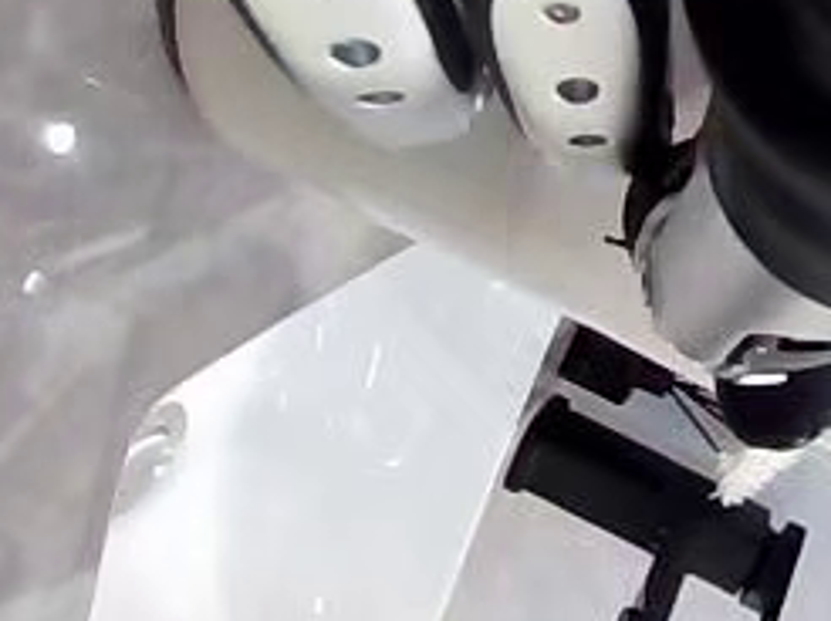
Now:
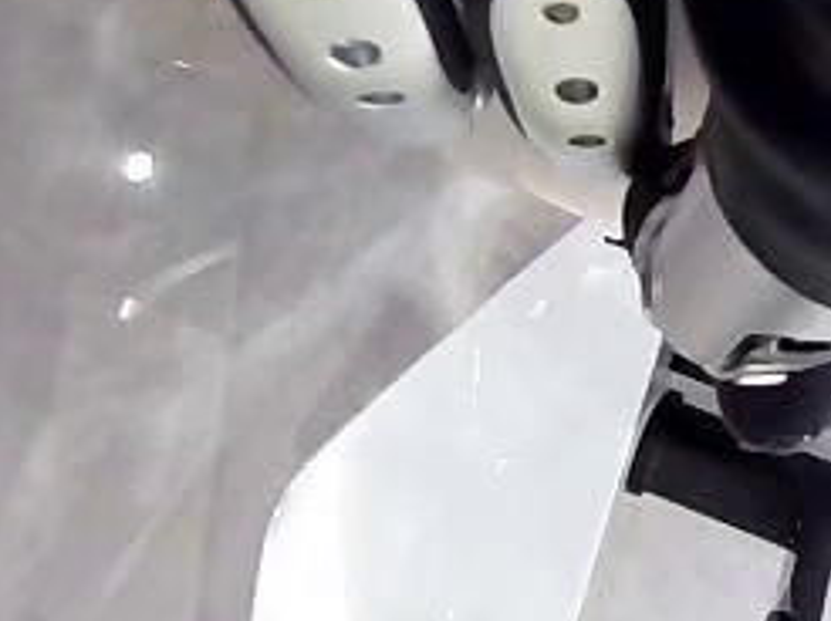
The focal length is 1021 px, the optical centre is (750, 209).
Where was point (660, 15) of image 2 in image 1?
on the gripper
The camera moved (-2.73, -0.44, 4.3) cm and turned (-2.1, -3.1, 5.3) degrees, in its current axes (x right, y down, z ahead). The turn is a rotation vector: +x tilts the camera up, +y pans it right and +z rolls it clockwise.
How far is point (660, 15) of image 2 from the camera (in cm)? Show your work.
Same point in image 1: it moves with the camera, so can't triangulate
Depth ≈ 9.9 cm
